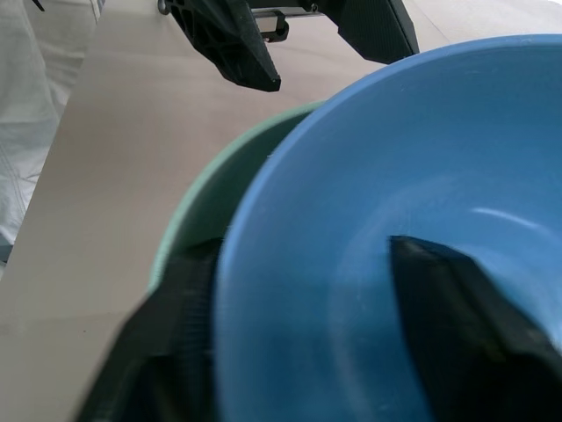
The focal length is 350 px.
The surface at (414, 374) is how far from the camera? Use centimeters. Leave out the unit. 9.5
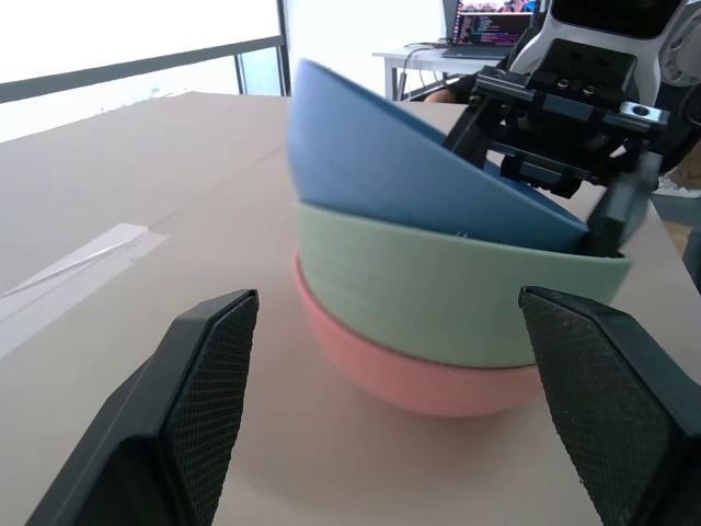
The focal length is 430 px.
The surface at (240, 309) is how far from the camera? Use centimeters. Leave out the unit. 9.1
